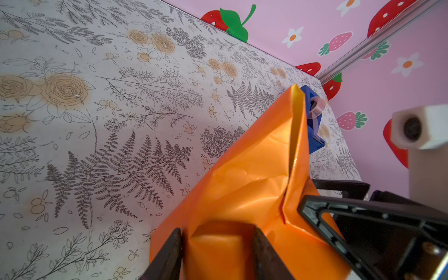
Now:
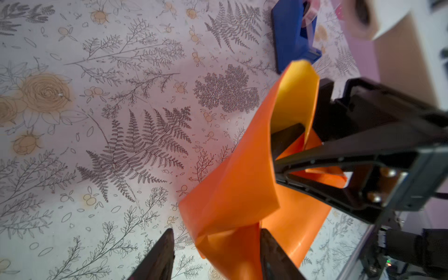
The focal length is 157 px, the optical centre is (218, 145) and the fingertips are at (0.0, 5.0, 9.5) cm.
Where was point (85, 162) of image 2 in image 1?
[60, 162]
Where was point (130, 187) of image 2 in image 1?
[92, 209]
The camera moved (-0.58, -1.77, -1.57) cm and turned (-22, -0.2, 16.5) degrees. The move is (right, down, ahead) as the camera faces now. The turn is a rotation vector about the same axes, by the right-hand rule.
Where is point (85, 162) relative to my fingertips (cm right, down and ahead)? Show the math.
Match in image 1: (60, 162)
Lens distortion: small
Corrected for the turn = (60, 162) rotated by (22, 0.2, -16.5) degrees = (67, 146)
Shift in x = 67 - 85 = -18 px
Pixels from centre = 67 - 218 = -151 px
Depth = (focal length * move right - pixels from centre * move ahead) / shift = (157 * (-0.58) - (-151) * (-1.57)) / (-18) = (-91.06 - 237.07) / (-18) = -328.13 / (-18) = 18.2 cm
Right of the camera ~ -15.4 cm
Down from the camera ~ 1.8 cm
From the fingertips = (right, down, depth) - fingertips = (-15.4, 1.8, 18.2) - (0.0, 5.0, 9.5) = (-15.4, -3.2, 8.7) cm
Between the fingers? no
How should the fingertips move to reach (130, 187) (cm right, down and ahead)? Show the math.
Match in image 1: (92, 209)
Lens distortion: small
Corrected for the turn = (92, 209) rotated by (22, 0.2, -16.5) degrees = (119, 175)
Shift in y = 175 - 187 = -12 px
Pixels from centre = 175 - 145 = 30 px
Depth = (focal length * move down - pixels from centre * move ahead) / shift = (157 * (-1.77) - 30 * (-1.57)) / (-12) = (-277.89 - (-47.1)) / (-12) = -230.79 / (-12) = 19.2 cm
Right of the camera ~ -10.7 cm
Down from the camera ~ 4.8 cm
From the fingertips = (right, down, depth) - fingertips = (-10.7, 4.8, 19.2) - (0.0, 5.0, 9.5) = (-10.7, -0.2, 9.7) cm
Between the fingers? no
